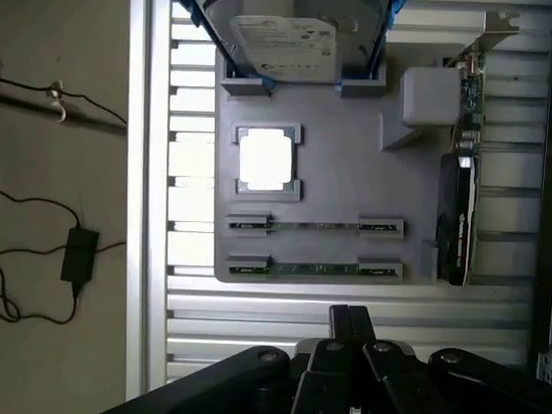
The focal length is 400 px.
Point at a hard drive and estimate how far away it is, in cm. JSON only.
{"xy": [309, 22], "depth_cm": 21.8}
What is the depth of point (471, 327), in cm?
35.0
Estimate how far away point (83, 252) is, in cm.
120.3
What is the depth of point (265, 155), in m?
0.324
